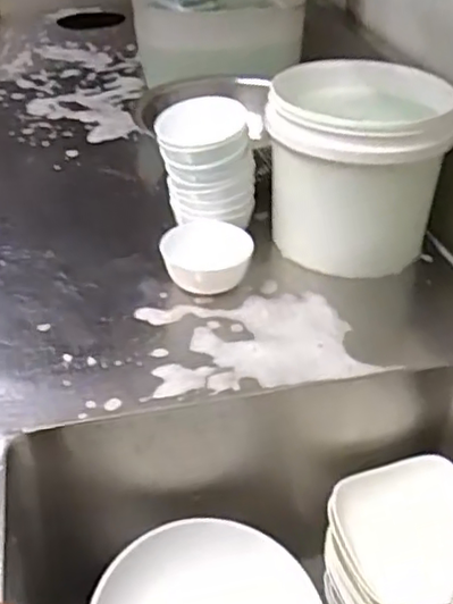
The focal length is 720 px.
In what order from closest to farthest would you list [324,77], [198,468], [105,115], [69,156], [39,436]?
[39,436] → [198,468] → [324,77] → [69,156] → [105,115]

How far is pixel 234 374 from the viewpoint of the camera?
74.2cm

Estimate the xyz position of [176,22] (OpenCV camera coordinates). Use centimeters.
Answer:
(-8.4, -47.0, 117.9)

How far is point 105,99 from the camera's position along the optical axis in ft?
4.37

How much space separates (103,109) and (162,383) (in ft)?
2.42

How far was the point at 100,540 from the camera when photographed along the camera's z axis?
0.78 m

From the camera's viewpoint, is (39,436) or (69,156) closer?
(39,436)

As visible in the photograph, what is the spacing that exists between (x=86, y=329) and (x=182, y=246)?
0.15m

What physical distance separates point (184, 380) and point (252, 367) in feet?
0.24

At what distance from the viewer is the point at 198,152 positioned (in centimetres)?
82.3

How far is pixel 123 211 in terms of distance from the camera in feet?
3.60

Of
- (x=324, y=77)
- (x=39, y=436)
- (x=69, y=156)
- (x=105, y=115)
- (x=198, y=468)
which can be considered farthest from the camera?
(x=105, y=115)

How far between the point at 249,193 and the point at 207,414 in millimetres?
301

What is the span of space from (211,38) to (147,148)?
8.75 inches

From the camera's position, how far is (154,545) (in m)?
0.77

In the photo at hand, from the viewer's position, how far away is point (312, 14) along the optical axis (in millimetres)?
1206

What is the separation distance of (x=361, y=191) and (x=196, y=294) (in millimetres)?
223

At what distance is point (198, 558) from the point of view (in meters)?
0.76

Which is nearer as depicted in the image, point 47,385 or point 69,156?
point 47,385

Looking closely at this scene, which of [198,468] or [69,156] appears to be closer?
[198,468]

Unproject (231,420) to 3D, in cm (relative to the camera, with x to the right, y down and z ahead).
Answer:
(0.4, 11.6, 72.0)

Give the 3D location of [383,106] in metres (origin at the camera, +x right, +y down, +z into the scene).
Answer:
(0.200, -0.250, 0.909)

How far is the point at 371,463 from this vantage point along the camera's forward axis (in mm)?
806
